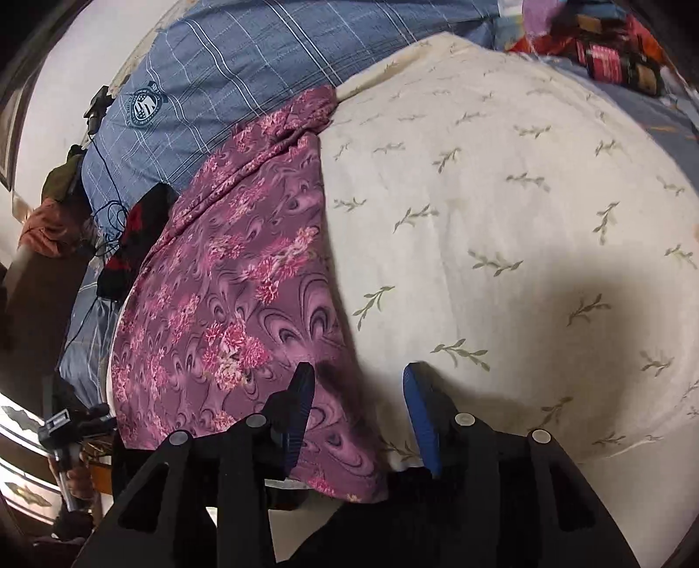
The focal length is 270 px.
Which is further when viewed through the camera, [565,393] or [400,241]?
[400,241]

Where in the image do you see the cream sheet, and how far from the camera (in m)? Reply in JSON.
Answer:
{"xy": [502, 209], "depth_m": 0.118}

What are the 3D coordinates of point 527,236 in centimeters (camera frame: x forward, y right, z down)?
(10.7, 8.3, -3.0)

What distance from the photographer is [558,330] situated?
92 mm

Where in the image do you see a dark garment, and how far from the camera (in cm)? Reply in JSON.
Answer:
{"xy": [130, 244], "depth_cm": 51.6}

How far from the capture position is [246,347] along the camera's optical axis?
16.7 centimetres

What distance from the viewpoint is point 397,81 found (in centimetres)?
26.1

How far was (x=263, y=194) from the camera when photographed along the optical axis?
241mm

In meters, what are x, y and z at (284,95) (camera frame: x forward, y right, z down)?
(0.375, -0.125, -0.366)

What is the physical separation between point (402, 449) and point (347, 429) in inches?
1.12

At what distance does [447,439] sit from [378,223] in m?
0.122

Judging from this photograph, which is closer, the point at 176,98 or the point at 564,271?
the point at 564,271

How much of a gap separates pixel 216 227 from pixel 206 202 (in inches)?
4.24

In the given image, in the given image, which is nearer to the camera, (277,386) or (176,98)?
(277,386)

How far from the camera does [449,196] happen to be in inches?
5.38

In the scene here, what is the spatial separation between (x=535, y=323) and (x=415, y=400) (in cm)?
6.2

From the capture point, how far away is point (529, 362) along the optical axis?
0.095 metres

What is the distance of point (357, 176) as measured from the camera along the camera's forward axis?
184mm

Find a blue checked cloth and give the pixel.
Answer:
[261, 65]

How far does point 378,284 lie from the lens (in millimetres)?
139
